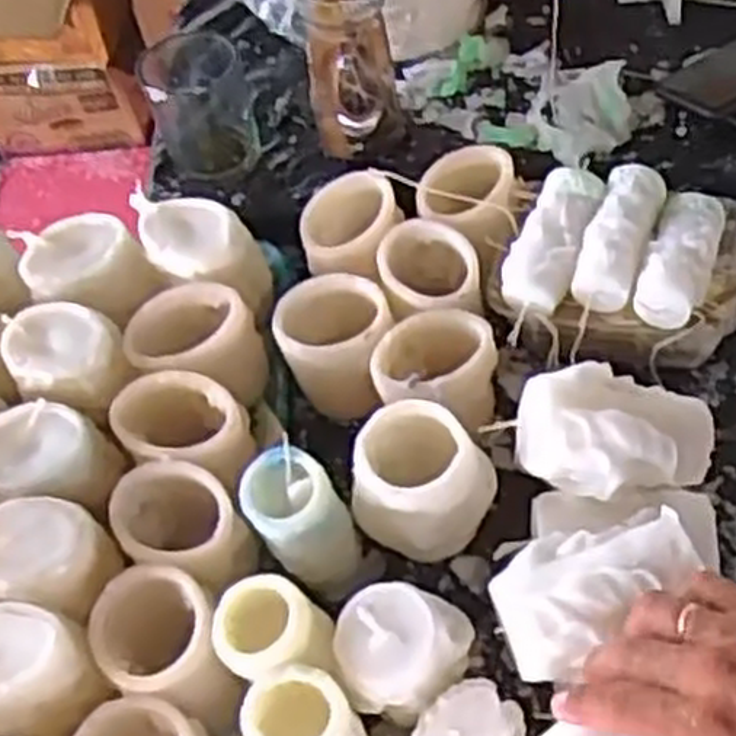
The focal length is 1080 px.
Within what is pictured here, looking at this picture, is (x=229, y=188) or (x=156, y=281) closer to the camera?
(x=156, y=281)

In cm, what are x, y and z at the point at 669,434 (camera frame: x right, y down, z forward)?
(17.0, 3.8, 59.9)

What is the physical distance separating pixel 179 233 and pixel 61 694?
289mm

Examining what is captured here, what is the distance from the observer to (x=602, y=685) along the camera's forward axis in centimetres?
51.0

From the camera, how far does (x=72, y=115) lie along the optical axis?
1.774 meters

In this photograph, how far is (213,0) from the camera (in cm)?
94.7

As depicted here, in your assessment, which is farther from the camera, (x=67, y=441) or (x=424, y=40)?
(x=424, y=40)

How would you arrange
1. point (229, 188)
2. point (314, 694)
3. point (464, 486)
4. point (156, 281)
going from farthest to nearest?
point (229, 188), point (156, 281), point (464, 486), point (314, 694)

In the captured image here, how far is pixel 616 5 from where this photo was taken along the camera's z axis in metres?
0.876

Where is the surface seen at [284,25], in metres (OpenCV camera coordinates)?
(-0.068, -0.278, 0.867)

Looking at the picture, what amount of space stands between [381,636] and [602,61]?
0.490 metres

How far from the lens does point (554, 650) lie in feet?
1.811

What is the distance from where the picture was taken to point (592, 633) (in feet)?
1.788

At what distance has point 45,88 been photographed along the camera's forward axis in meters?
1.733

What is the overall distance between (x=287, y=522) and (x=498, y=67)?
0.431m

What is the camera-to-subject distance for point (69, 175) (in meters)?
1.802

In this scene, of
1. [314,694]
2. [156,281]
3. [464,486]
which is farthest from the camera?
[156,281]

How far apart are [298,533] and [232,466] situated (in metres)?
0.079

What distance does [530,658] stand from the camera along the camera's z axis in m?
0.561

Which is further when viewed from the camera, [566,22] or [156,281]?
[566,22]

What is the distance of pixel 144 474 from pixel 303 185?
25.4 centimetres

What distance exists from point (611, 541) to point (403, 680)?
0.423 ft

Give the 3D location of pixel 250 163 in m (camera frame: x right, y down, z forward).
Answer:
(-0.087, -0.153, 0.810)
